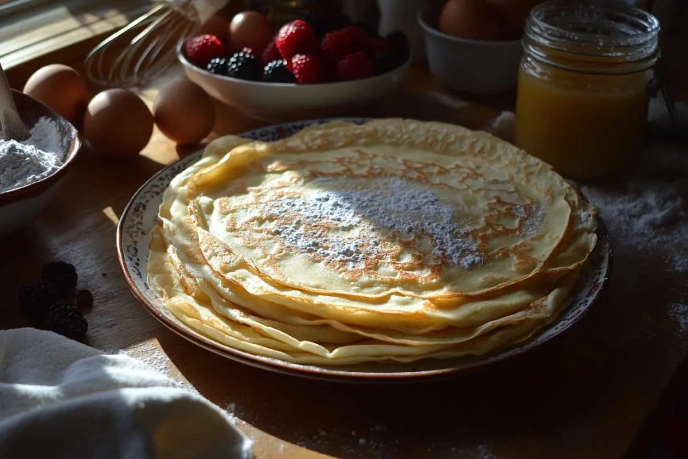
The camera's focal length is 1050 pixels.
Q1. What is the distance between the camera and the white bowl of berries located at (298, 71)? Reply in plain English.
A1. Relative to the camera, the white bowl of berries located at (298, 71) sits at a depth of 0.768 metres.

Q2. Tell me the distance from the viewpoint to the brown egg located at (117, 123). Reply in plain English.
A2. The camera is separated from the brown egg located at (117, 123) by 0.732 metres.

Q3. Now determine: the golden crepe located at (367, 242) or the small white bowl located at (292, 93), which is farther from the camera? Reply in plain English.
A3. Seen from the camera, of the golden crepe located at (367, 242) and the small white bowl located at (292, 93) the further one is the small white bowl.

Q4. hey which is further back, the spot at (66, 205) or the spot at (488, 349)
Reply in plain English.
A4. Out of the spot at (66, 205) and the spot at (488, 349), the one further from the camera is the spot at (66, 205).

Q5. From where this photo was taken, how far away is the spot at (632, 209)? Reply in plain English.
A5. The spot at (632, 209) appears at a camera distance of 0.708 metres.

